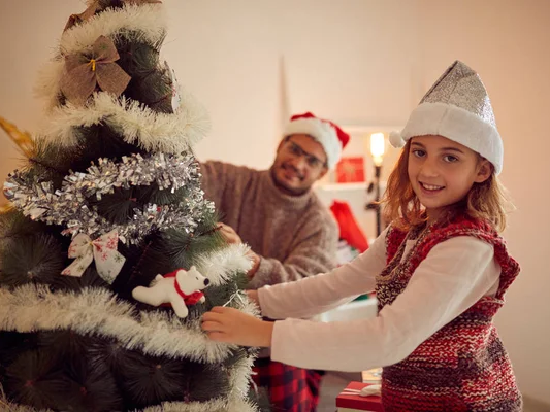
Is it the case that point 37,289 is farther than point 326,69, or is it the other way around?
point 326,69

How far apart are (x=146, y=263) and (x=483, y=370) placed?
78 cm

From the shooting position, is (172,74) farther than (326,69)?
No

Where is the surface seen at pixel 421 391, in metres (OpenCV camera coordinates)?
(0.33, 0.42, 1.24)

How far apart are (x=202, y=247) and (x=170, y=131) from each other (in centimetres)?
25

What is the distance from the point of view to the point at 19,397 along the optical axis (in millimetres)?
1012

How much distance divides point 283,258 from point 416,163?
3.97ft

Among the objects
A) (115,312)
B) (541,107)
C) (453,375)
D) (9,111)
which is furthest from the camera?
(541,107)

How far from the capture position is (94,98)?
1.06 meters

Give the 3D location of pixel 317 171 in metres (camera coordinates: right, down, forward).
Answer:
(0.19, -0.16, 2.50)

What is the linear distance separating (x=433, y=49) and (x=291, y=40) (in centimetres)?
113

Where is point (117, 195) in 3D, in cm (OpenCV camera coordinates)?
(-31, -2, 107)

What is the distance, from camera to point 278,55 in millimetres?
3373

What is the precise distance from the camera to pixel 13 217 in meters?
1.10

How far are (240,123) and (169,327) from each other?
2271 mm

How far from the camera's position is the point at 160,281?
1.06 metres

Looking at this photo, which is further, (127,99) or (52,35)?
(52,35)

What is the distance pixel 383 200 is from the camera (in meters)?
1.55

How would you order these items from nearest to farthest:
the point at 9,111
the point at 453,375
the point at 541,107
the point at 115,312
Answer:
the point at 115,312 < the point at 453,375 < the point at 9,111 < the point at 541,107

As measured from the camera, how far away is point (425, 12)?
3.93 meters

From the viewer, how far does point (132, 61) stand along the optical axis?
3.63 ft

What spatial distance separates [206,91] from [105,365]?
2209 mm

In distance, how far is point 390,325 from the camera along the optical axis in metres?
1.08
